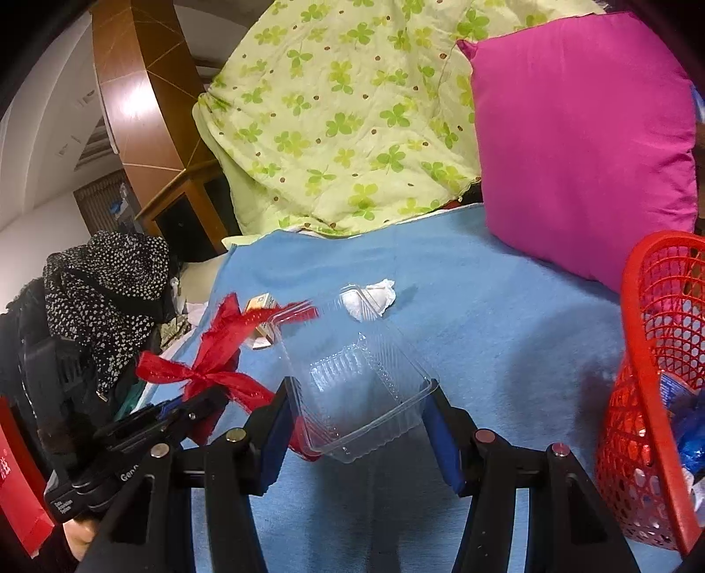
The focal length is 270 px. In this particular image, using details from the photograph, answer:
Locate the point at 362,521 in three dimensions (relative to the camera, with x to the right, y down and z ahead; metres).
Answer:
(0.004, 0.169, 0.169)

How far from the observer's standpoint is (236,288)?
2.145 feet

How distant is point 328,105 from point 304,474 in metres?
1.034

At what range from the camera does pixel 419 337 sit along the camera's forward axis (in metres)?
0.313

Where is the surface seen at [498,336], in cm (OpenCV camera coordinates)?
(15.5, 2.8, 27.0)

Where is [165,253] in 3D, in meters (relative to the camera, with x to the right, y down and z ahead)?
(-0.728, -0.219, 0.829)

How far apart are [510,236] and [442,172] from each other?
45.5 centimetres

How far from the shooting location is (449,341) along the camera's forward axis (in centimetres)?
29.1

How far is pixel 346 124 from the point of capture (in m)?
0.783

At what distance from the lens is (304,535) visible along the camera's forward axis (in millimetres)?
171

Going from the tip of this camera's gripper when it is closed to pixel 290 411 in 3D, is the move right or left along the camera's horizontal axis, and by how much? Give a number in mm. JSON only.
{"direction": "left", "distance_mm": 27}

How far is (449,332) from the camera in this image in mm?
301

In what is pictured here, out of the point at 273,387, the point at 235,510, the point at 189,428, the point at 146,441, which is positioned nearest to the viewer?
the point at 235,510

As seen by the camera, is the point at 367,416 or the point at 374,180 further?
the point at 374,180

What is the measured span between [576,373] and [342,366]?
0.226 meters

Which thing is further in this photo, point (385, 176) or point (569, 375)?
point (385, 176)

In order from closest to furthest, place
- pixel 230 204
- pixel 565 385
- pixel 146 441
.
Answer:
pixel 146 441 → pixel 565 385 → pixel 230 204

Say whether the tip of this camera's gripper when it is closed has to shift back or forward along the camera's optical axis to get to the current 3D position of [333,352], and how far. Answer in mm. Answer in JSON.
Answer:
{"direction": "forward", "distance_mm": 33}

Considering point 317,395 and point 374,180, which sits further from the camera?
point 374,180

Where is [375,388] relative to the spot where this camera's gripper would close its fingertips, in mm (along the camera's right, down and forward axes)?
(8, 5, 11)

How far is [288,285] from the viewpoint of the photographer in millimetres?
575

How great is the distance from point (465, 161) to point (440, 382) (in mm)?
719

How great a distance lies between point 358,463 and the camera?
215 mm

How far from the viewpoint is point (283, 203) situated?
0.954 m

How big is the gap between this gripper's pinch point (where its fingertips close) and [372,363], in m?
0.023

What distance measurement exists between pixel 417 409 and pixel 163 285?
932 millimetres

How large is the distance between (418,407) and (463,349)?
0.643 feet
